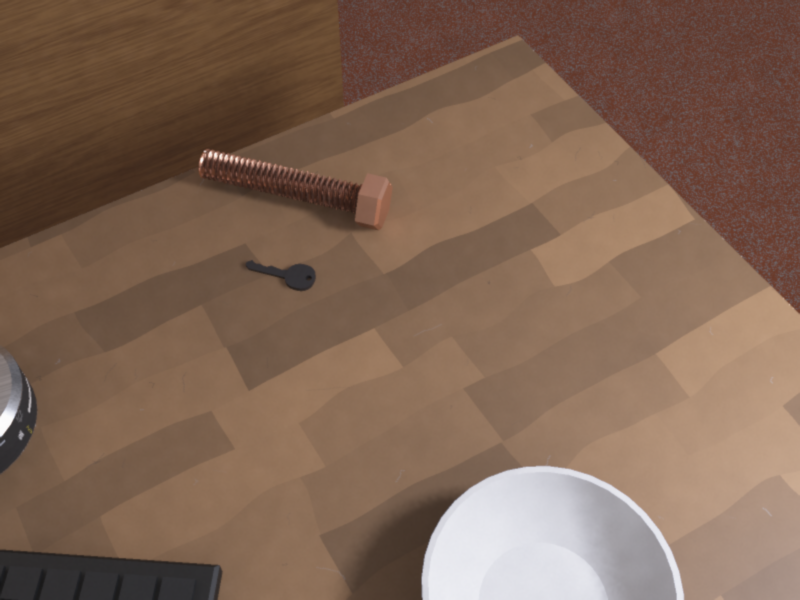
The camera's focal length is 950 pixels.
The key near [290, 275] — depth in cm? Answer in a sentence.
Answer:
The key near [290, 275] sits about 58.3 cm away.
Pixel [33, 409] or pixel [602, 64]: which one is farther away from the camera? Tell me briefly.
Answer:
Pixel [602, 64], I'd say.
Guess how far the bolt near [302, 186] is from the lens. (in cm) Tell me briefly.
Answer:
59.9 cm from the camera.
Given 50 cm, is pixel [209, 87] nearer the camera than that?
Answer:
no
